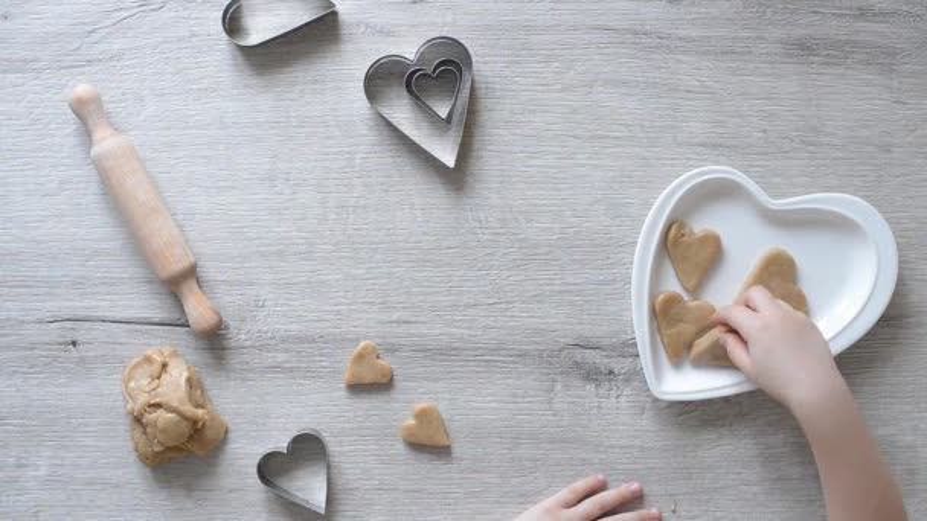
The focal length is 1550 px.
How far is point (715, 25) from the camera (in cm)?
125.4
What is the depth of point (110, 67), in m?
1.25
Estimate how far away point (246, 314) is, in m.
1.25
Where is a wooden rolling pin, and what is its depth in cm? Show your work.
Location: (144, 210)
Endpoints: (76, 89), (211, 332)
Size in the image = sqrt((211 - 76)^2 + (332 - 89)^2) = 278 px
True size ≈ 22.0 cm
Distance from the camera = focal length * true size / size in the image = 1550 * 22.0 / 278 = 122.7 cm
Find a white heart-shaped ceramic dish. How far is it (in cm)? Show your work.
Location: (747, 230)
Endpoints: (631, 294), (894, 236)
Size in the image = sqrt((894 - 631)^2 + (294 - 236)^2) = 269 px
True size ≈ 21.4 cm
Distance from the camera = focal length * true size / size in the image = 1550 * 21.4 / 269 = 123.3 cm
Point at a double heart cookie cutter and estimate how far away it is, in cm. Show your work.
Location: (420, 107)
Endpoints: (412, 58), (452, 166)
Size in the image = sqrt((452 - 412)^2 + (166 - 58)^2) = 115 px
True size ≈ 9.3 cm
Distance from the camera = focal length * true size / size in the image = 1550 * 9.3 / 115 = 125.3 cm
